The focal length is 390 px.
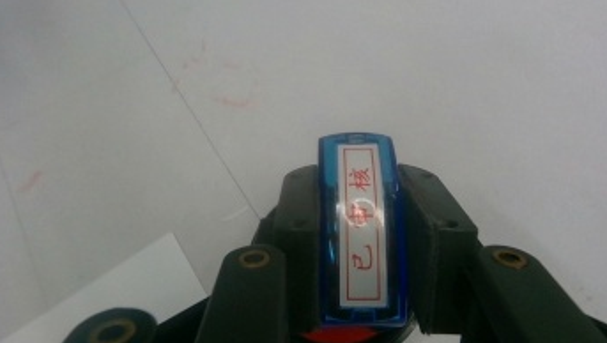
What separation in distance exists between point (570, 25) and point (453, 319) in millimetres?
195

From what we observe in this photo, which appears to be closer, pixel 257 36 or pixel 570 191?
pixel 570 191

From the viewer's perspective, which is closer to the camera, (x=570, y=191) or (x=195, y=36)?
(x=570, y=191)

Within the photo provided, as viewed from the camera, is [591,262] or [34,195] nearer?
[591,262]

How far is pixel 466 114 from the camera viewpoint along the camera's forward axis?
0.18m

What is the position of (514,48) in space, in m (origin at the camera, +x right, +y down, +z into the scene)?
(0.109, -0.064, 0.193)

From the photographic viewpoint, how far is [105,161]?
0.621ft

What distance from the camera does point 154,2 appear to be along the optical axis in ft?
0.77

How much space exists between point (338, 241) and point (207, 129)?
0.12 meters

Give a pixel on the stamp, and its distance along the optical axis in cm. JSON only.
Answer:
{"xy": [365, 227], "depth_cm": 8.9}

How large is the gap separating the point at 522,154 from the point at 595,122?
39 mm

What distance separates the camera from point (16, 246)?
17.5 cm

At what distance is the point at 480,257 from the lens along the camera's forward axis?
2.77 inches

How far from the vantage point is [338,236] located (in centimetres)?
8.9

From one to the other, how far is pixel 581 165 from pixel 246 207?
148mm

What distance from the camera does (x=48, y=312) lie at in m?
0.16

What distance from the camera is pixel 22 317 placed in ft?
0.53

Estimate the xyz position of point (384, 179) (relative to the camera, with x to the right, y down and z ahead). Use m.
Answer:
(0.020, 0.002, 0.093)
